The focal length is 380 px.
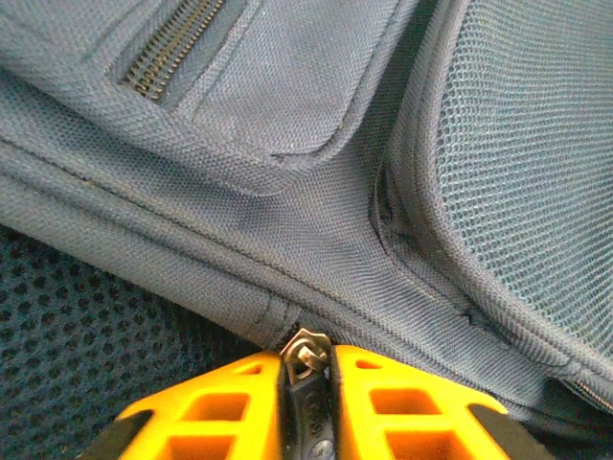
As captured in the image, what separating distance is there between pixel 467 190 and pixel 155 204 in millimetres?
73

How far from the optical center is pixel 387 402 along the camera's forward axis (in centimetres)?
7.2

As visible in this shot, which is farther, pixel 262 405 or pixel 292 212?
pixel 292 212

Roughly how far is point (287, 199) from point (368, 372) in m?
0.043

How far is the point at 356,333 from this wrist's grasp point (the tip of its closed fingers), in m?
0.015

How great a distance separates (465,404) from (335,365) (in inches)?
1.06

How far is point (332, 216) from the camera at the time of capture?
9.7 centimetres

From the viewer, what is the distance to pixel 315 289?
0.284ft

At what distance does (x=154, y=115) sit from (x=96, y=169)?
0.015m

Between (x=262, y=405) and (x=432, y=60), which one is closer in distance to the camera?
(x=262, y=405)

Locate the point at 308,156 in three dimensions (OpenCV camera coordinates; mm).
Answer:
(1, -17, 85)

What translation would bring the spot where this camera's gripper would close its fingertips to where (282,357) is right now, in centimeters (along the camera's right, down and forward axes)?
(-0.7, -0.6, -0.9)

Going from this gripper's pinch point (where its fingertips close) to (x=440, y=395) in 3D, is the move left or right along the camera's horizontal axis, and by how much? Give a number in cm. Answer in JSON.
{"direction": "right", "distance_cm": 2.2}

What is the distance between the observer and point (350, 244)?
0.099 m

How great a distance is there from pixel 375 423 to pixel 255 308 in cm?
3.7

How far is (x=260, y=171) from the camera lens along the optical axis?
80 mm

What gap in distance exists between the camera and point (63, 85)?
66 mm

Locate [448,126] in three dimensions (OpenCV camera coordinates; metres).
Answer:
(0.035, -0.025, 0.089)

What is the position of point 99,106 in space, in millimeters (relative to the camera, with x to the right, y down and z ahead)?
(-37, -23, 68)

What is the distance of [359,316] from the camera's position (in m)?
0.091

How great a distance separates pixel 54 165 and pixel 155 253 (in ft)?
0.081

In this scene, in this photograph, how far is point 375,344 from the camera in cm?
9.1

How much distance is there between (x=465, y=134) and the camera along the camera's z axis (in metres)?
0.093
